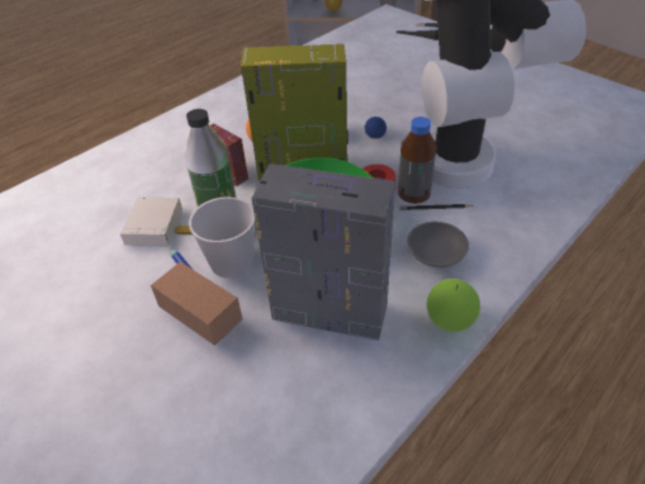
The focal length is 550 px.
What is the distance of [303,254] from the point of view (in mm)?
651

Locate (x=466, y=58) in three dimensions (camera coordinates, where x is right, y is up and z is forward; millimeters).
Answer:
(220, 279, 824)

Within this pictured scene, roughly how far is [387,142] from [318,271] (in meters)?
0.459

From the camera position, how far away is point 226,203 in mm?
816

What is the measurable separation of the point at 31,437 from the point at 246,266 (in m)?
0.335

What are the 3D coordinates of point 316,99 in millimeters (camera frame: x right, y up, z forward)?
(-9, 225, 862)

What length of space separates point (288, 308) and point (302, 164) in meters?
0.285

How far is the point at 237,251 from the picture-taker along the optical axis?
0.777m

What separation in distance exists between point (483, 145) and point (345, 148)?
0.824 feet

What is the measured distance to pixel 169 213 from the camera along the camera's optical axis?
0.889 m

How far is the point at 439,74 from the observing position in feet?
2.737

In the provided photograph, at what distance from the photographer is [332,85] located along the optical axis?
845mm

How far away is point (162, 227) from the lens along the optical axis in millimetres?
867

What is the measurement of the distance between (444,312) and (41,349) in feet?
1.743

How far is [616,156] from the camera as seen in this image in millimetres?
989

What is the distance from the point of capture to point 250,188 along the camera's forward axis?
966 mm

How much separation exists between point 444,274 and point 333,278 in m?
0.219

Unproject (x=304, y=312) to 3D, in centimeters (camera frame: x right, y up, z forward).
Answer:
(-2.3, -9.2, 73.3)
